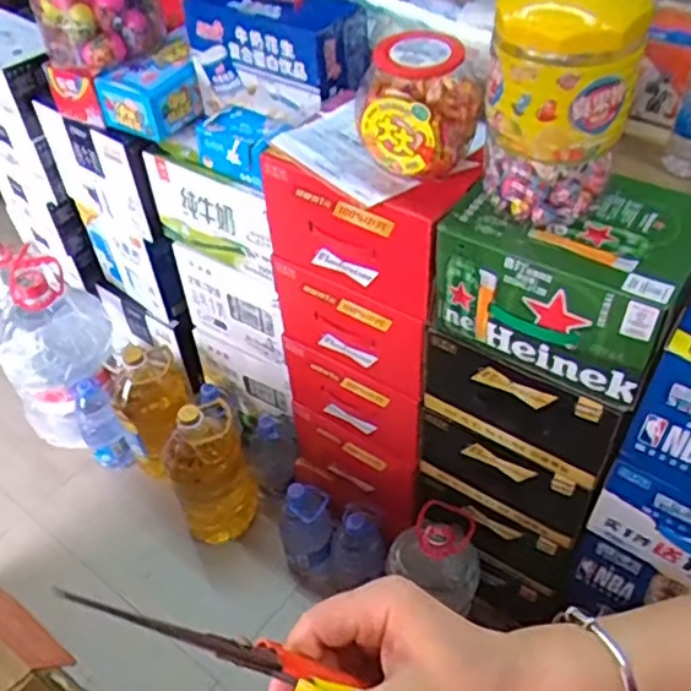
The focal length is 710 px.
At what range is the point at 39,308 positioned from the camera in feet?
5.187

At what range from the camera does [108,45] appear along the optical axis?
1.249 metres

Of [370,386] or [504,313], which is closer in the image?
[504,313]

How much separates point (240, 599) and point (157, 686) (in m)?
0.271

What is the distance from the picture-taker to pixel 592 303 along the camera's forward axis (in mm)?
777

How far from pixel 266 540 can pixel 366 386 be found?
0.561 meters

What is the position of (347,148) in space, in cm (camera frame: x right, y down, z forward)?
(0.3, -27.1, 98.4)

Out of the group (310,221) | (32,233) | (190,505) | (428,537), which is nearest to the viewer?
(310,221)

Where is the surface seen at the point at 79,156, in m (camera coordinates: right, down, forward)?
(-0.529, -0.376, 1.417)

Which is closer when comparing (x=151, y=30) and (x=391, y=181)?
(x=391, y=181)

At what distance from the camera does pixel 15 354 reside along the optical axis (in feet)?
5.181

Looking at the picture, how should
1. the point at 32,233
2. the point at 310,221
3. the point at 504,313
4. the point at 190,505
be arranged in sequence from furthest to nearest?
1. the point at 32,233
2. the point at 190,505
3. the point at 310,221
4. the point at 504,313

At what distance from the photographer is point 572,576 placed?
117.3 centimetres

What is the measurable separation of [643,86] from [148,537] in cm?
138.4

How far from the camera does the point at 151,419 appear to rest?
1542mm

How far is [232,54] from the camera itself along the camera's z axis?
1194 millimetres

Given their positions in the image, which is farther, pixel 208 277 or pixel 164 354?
pixel 164 354

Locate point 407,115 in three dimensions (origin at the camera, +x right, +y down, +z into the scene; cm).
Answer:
(7.2, -26.6, 82.7)

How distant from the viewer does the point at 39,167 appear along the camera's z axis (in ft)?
5.009

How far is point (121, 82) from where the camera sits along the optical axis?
48.03 inches

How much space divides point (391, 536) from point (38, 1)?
1.147 m

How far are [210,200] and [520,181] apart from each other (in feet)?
2.031

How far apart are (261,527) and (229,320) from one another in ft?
1.529
